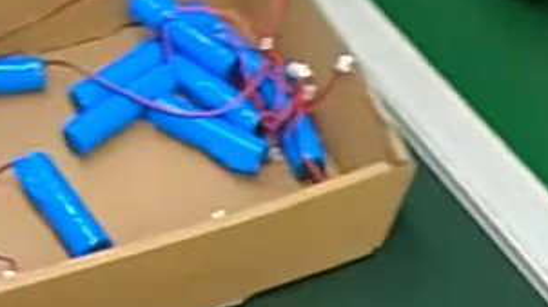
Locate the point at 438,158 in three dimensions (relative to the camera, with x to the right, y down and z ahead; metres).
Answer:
(0.085, 0.003, 0.526)

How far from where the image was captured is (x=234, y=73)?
0.55 m

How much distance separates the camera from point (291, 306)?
48.1 centimetres

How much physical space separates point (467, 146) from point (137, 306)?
0.21 meters

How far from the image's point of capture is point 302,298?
1.582 ft

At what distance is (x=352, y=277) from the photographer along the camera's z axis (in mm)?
488

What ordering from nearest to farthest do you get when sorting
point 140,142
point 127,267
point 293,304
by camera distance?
1. point 127,267
2. point 293,304
3. point 140,142

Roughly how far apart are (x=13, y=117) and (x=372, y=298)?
0.21 meters

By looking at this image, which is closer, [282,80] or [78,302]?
[78,302]

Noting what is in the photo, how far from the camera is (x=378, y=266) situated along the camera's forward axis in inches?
19.27

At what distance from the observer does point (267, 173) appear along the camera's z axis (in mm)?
521

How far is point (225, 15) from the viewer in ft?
1.88

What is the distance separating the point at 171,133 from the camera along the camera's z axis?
1.734ft

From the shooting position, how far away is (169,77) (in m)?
0.55

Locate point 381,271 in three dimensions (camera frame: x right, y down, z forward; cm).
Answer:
(5.1, 5.6, 48.9)

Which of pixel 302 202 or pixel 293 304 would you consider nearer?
pixel 302 202

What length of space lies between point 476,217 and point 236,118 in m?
0.13

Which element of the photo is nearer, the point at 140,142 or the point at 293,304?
the point at 293,304

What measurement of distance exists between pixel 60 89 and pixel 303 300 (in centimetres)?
17.8

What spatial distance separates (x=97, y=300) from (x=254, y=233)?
0.07 metres

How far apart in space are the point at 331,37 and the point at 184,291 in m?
0.17

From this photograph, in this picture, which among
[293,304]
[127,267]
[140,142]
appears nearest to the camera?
[127,267]

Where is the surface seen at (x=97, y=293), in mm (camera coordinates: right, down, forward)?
(-73, 58, 424)
